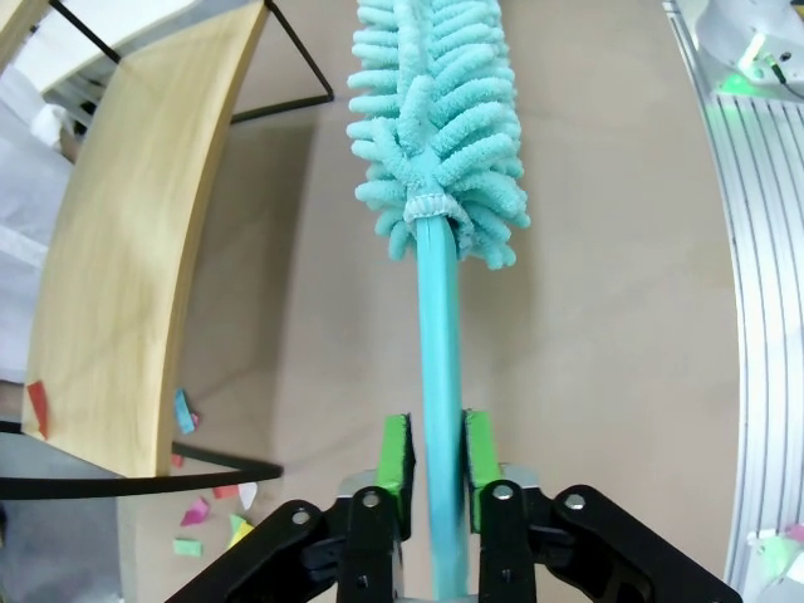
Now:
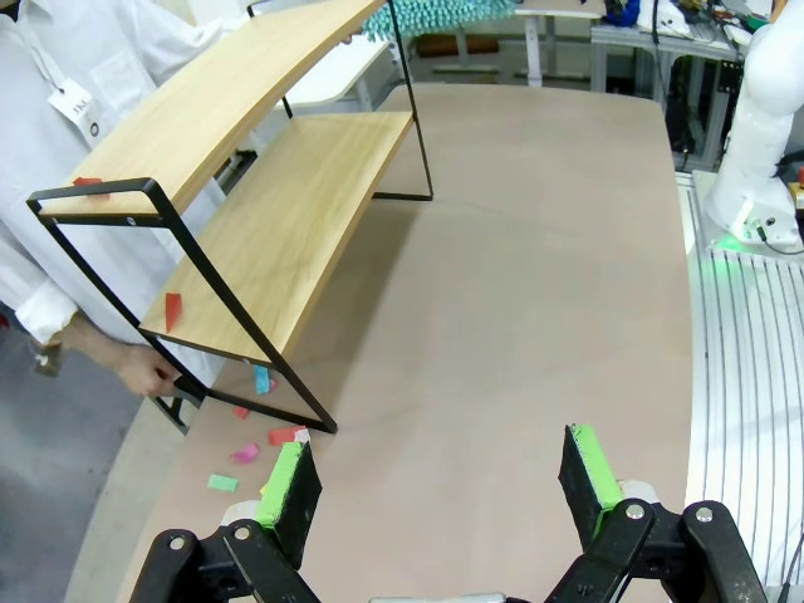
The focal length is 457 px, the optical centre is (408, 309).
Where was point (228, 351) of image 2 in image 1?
[103, 466]
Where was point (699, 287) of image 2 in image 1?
[711, 146]
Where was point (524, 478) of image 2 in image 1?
hidden
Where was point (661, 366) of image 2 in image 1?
[696, 308]
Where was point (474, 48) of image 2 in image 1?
out of view
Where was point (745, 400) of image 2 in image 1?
[786, 298]
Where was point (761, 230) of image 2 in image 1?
[778, 69]
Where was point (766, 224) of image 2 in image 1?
[781, 60]
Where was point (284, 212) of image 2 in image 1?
[114, 223]
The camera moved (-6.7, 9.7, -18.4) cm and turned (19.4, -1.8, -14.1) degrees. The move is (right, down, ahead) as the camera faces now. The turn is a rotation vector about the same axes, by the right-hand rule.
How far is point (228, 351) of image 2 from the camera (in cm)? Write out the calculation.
In image 1: (103, 466)
Lens distortion: too large to triangulate
Estimated depth ~ 40.4 cm
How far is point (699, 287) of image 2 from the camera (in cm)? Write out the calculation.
In image 1: (711, 146)
Lens distortion: too large to triangulate
Estimated depth ~ 69.0 cm
